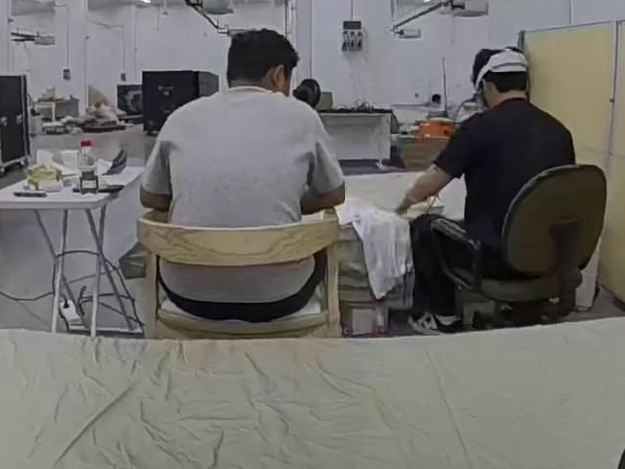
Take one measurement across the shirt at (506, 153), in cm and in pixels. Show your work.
Physical size ≈ 41.6 cm
Edges: (465, 201), (545, 111)
Apparent size = sqrt((545 - 465)^2 + (201 - 111)^2) = 120 px
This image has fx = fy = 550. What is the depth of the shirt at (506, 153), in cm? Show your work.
Distance from the camera = focal length * physical size / apparent size = 550 * 41.6 / 120 = 190.7 cm
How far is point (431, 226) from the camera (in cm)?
208.6
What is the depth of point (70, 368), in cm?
101.7
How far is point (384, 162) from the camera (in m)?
6.688
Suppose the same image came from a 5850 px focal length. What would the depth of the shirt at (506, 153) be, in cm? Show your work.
Distance from the camera = focal length * physical size / apparent size = 5850 * 41.6 / 120 = 2028.0 cm
